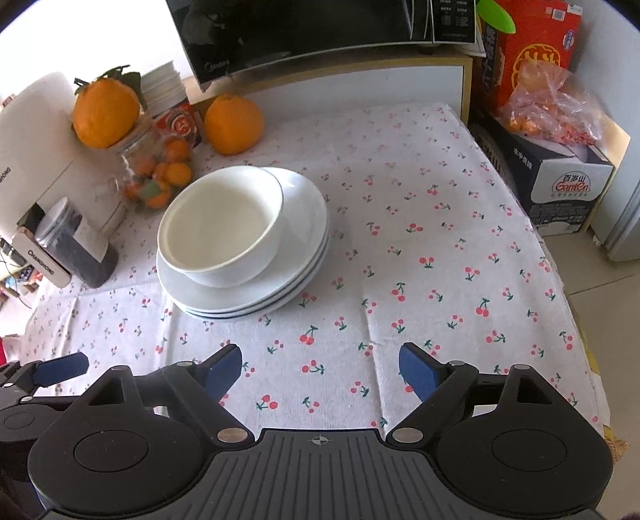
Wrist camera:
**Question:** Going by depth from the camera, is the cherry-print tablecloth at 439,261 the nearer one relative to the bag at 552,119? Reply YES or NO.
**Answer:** YES

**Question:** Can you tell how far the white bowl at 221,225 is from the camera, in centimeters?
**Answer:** 27.2 centimeters

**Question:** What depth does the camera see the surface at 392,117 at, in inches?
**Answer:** 16.7 inches

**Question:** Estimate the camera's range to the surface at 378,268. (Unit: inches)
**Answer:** 10.7 inches

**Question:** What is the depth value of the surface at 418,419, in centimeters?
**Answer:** 6.3 centimeters

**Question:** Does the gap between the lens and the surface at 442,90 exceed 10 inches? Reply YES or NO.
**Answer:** YES

